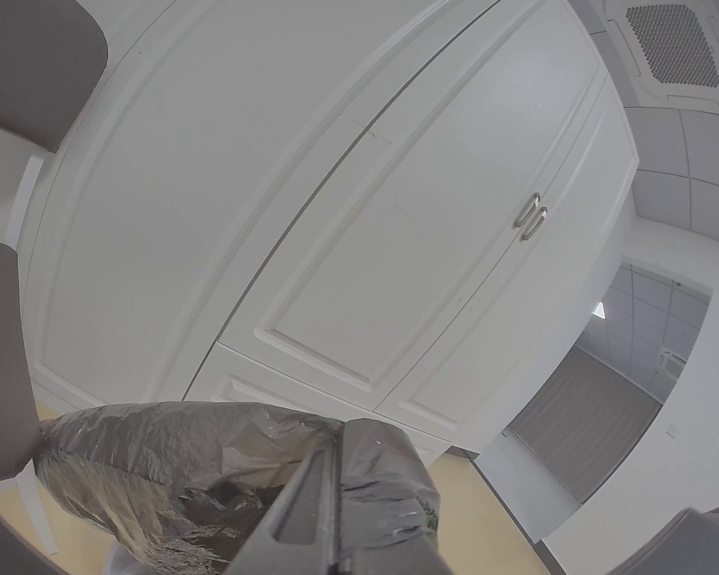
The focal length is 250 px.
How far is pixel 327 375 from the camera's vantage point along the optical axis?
49.9cm

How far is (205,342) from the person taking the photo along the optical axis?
1.307 ft

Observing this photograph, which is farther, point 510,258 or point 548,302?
point 548,302

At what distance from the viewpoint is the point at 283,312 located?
430mm

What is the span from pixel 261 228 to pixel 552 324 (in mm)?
861

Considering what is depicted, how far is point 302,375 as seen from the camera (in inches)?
18.93

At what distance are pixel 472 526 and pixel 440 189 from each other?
171.4 cm

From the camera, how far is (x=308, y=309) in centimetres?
44.3

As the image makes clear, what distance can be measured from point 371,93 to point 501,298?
0.520 m

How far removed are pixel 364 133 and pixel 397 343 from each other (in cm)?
40.0

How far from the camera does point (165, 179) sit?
30.5 centimetres

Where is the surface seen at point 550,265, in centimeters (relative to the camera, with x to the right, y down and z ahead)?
(52.6, -7.1, 61.7)

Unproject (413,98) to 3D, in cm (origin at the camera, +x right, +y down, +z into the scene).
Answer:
(9.6, -32.4, 38.2)

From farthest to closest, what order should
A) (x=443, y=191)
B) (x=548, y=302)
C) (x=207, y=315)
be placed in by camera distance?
(x=548, y=302) > (x=443, y=191) > (x=207, y=315)

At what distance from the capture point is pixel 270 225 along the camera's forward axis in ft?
1.247

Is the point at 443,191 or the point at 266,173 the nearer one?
the point at 266,173

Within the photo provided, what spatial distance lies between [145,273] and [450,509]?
1.718 meters

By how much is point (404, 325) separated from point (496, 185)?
1.150 ft

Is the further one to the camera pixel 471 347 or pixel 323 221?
pixel 471 347

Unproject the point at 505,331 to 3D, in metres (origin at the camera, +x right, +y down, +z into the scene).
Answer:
(0.398, 0.111, 0.635)

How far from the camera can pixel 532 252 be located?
578 millimetres

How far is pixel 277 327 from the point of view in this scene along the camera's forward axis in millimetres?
435

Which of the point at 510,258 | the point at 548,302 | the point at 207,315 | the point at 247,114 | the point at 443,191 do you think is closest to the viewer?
the point at 247,114
